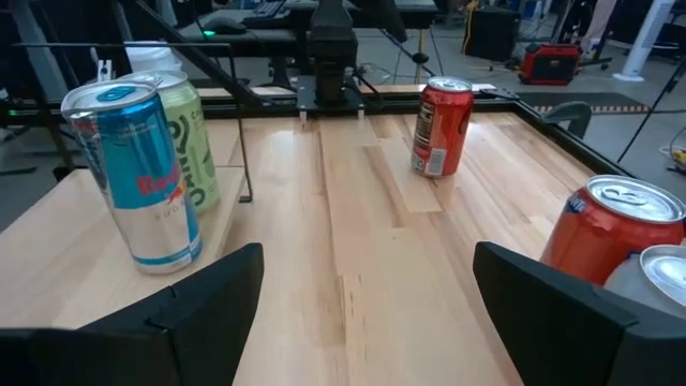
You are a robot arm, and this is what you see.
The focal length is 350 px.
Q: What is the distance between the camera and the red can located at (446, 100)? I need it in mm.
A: Maybe 413 mm.
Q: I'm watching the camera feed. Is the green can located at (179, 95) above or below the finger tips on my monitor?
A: The green can located at (179, 95) appears above the finger tips in the photo.
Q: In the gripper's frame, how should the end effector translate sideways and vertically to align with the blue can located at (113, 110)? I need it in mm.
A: To center the blue can located at (113, 110) on the tool axis, the gripper moves 141 mm to the left and 32 mm up.
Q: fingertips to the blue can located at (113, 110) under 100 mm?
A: No.
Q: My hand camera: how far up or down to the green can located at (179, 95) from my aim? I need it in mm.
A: That's 34 mm up, gripper frame.
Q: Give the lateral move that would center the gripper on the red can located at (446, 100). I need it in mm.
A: Probably 115 mm to the right.
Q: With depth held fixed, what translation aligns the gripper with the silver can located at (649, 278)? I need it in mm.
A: Go 142 mm to the right and 42 mm down.
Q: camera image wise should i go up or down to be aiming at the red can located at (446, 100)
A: In the picture, up.
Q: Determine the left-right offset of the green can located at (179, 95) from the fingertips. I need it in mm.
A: Looks like 135 mm to the left.
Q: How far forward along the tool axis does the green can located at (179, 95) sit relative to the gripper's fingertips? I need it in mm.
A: The green can located at (179, 95) is 181 mm ahead.
